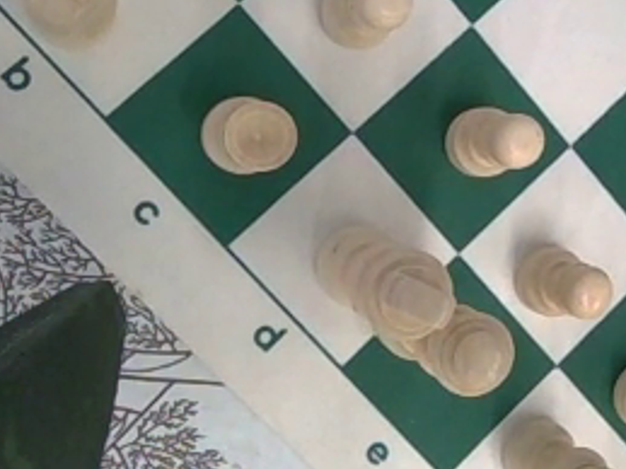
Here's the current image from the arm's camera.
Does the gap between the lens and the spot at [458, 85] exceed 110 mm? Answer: yes
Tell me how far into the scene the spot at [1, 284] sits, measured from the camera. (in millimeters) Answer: 221
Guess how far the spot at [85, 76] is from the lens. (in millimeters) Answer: 218
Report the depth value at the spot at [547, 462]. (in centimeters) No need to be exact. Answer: 23
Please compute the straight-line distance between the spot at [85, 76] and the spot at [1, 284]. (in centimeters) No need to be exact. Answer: 5
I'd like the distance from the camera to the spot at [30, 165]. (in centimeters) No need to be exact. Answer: 22
